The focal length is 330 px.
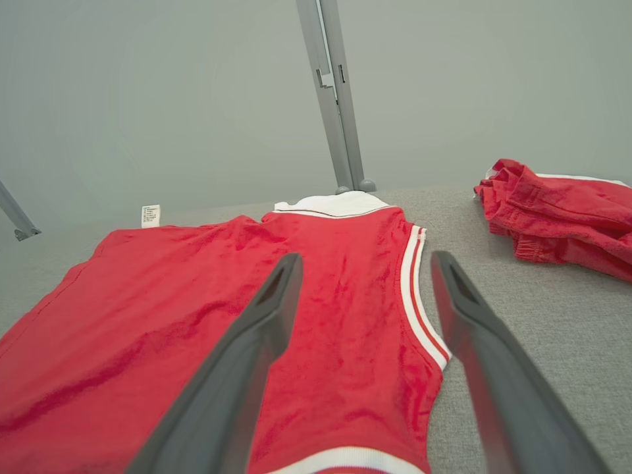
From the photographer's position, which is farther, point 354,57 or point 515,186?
point 354,57

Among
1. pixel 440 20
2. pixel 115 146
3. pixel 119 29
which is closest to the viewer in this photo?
pixel 440 20

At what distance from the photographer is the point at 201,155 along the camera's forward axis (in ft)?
2.655

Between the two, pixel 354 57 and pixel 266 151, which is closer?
pixel 354 57

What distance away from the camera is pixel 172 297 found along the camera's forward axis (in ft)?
1.060

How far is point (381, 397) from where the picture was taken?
177 mm

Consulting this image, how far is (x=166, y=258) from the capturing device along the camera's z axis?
38.2 cm

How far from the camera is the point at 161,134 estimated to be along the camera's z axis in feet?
2.625

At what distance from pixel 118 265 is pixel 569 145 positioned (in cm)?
85.0

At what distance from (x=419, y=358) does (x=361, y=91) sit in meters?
0.604

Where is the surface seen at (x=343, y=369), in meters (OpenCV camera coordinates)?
(0.017, 0.080, 0.196)

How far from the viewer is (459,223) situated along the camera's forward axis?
1.085 feet

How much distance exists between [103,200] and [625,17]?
1257 millimetres

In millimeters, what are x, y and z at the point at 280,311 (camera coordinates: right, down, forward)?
(-9, 19, 84)

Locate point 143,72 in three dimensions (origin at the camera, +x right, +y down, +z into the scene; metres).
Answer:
(-0.370, -0.354, 0.727)

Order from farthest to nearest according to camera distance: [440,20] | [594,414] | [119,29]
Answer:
[119,29] > [440,20] > [594,414]

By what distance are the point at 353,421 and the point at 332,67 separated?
0.658 meters

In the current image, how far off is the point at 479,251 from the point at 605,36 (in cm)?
59.9

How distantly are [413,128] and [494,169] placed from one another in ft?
1.287

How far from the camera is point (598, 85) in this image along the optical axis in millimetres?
566

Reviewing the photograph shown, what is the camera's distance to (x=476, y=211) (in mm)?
343

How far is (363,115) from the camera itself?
697 mm

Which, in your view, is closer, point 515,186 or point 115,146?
point 515,186
